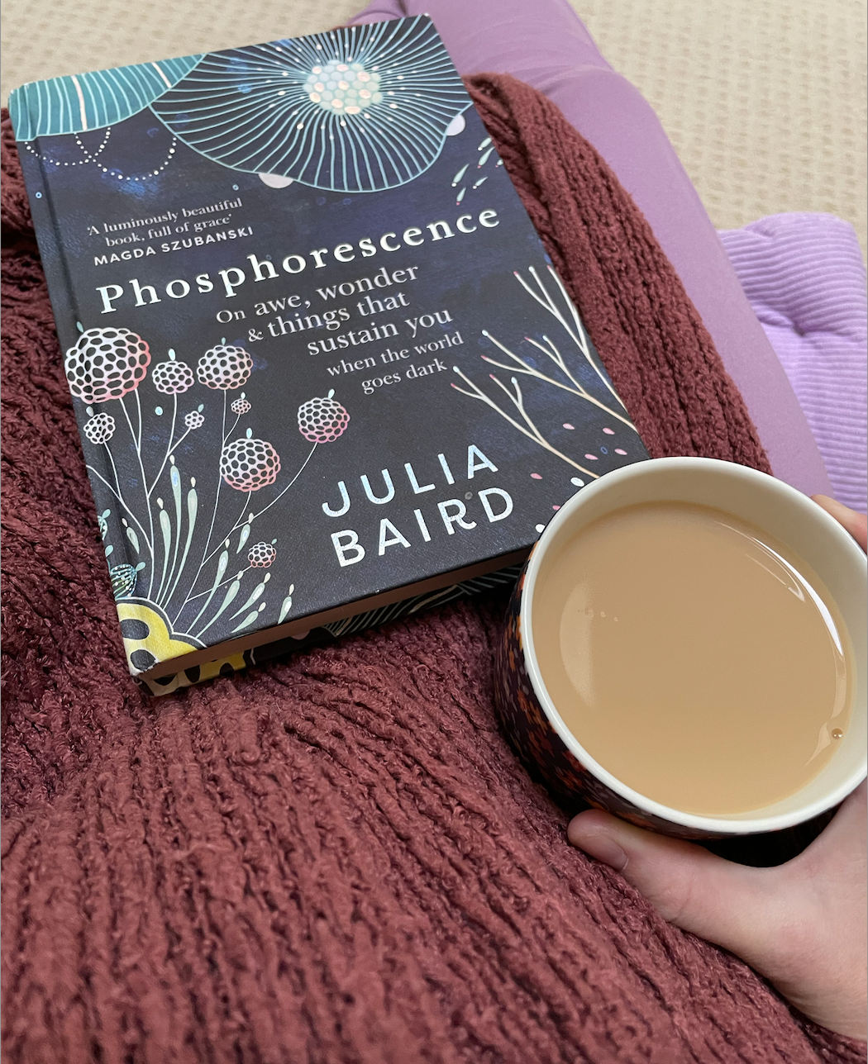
Q: Point (640, 910) is it farther from camera than the hardcover book?
A: no
Q: Please give distance of the hardcover book at (302, 342) from the milky tea in mug at (693, 656). A rough figure will do. Spell it out.
A: fifteen centimetres
Q: From point (375, 138), how far is point (640, 910)? A rough figure will do. Spell it out.
A: twenty-six centimetres
Q: Relative to the camera, is the milky tea in mug nearer than point (375, 138)?
A: yes
Q: How far back from the lens is point (550, 214)? A rough figure will do. Spell it out.
A: thirty-six centimetres
Q: Could you estimate how far point (246, 86) is from the camera? A rough figure will do. Spell it out.
A: thirty-five centimetres
